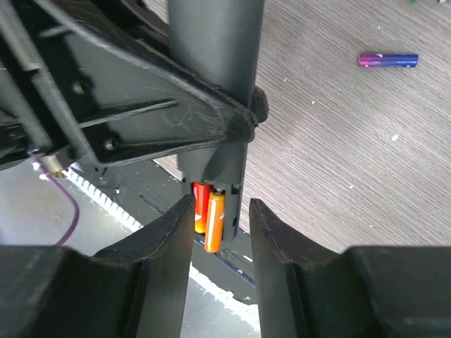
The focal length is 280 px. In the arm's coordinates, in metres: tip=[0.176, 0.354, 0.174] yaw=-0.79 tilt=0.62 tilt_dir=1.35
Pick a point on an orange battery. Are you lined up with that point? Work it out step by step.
Orange battery: at (215, 222)
Going straight down, the gripper lands at: (228, 194)
Gap right in the image ≈ -0.008 m
Gap up in the image ≈ -0.019 m
Image right, in the arm's axes = (cos(yaw), sin(yaw)) = (cos(-0.79), sin(-0.79)) = (0.704, -0.710)
Image up, in the arm's axes = (-sin(yaw), cos(yaw)) = (0.710, 0.704)
Move = gap right * image right + gap up * image up = -0.008 * (0.704, -0.710) + (-0.019) * (0.710, 0.704) = (-0.019, -0.008) m
Target = tip + move = (0.176, 0.354) + (-0.019, -0.008) = (0.157, 0.346) m
Distance to move = sqrt((-0.019)^2 + (-0.008)^2) = 0.021 m
Lined up (within 0.02 m)? 0.021 >= 0.02, so no
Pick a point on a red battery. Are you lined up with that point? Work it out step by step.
Red battery: at (201, 208)
Going straight down, the gripper lands at: (228, 194)
Gap right in the image ≈ -0.017 m
Gap up in the image ≈ -0.011 m
Image right, in the arm's axes = (cos(yaw), sin(yaw)) = (cos(-0.79), sin(-0.79)) = (0.704, -0.710)
Image up, in the arm's axes = (-sin(yaw), cos(yaw)) = (0.710, 0.704)
Move = gap right * image right + gap up * image up = -0.017 * (0.704, -0.710) + (-0.011) * (0.710, 0.704) = (-0.020, 0.004) m
Target = tip + move = (0.176, 0.354) + (-0.020, 0.004) = (0.156, 0.358) m
Distance to move = sqrt((-0.020)^2 + 0.004^2) = 0.02040 m
Lined up (within 0.02 m)? 0.02040 >= 0.02, so no
